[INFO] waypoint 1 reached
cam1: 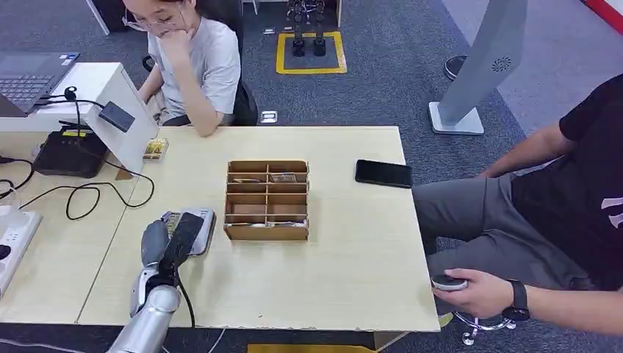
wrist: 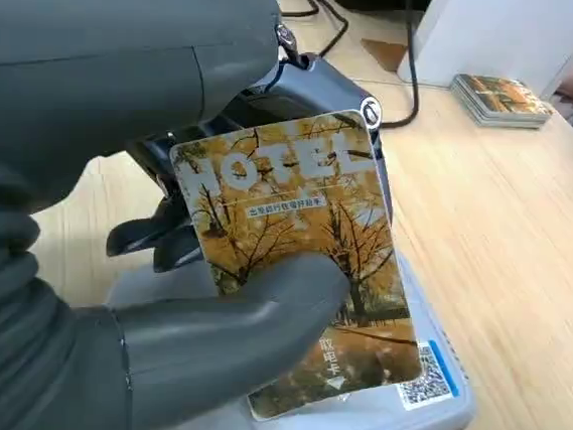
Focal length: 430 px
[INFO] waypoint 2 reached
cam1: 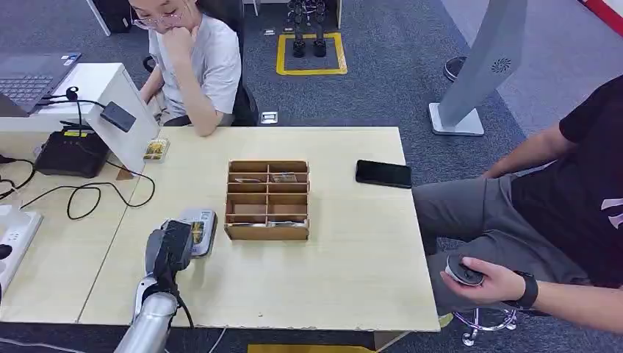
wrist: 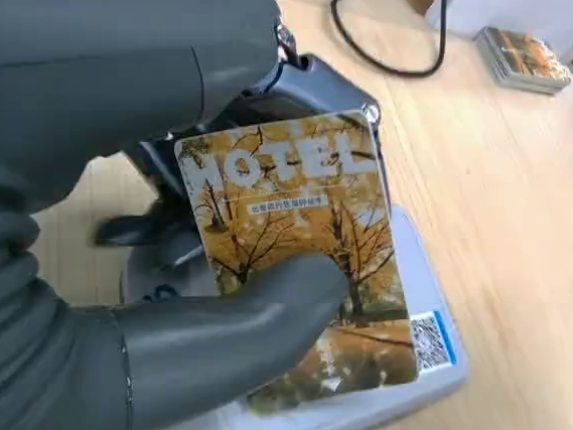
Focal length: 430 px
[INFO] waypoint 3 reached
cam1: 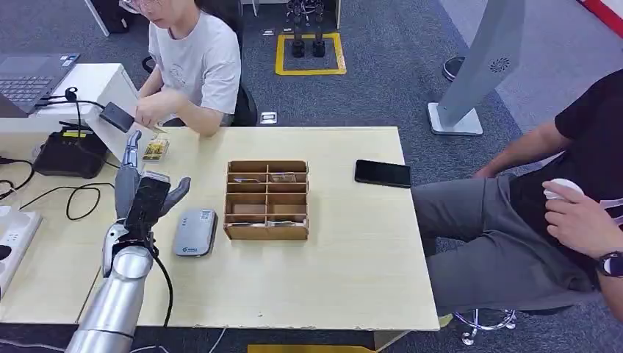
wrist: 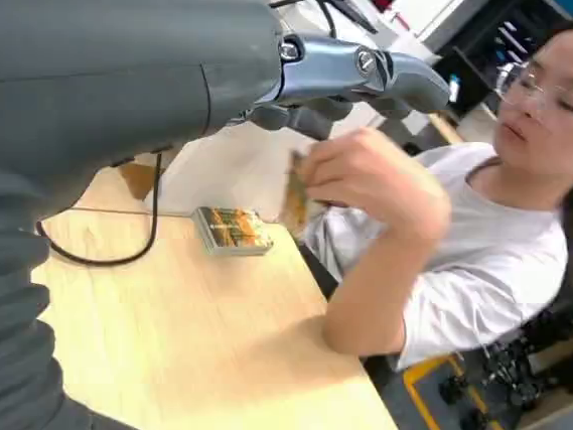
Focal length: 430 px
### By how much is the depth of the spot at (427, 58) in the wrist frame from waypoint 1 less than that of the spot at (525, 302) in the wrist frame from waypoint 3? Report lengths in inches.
4.3 in.

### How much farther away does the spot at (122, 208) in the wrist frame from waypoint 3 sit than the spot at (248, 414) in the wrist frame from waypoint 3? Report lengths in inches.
Approx. 2.6 in.

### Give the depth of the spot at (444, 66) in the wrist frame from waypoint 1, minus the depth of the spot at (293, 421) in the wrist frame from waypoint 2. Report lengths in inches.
8.7 in.

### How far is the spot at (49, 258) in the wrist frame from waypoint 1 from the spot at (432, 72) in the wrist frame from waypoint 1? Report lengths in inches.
Approx. 11.9 in.

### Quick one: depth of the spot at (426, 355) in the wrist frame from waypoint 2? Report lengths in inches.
Approx. 5.8 in.

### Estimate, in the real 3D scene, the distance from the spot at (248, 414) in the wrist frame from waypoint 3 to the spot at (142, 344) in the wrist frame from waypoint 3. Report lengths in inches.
Approx. 3.8 in.

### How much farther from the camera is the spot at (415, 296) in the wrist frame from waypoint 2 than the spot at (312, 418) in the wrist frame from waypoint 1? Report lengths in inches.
1.0 in.

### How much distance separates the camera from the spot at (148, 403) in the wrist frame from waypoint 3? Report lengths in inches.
Approx. 12.0 in.

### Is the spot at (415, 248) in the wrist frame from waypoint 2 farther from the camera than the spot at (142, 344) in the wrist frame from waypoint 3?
No.

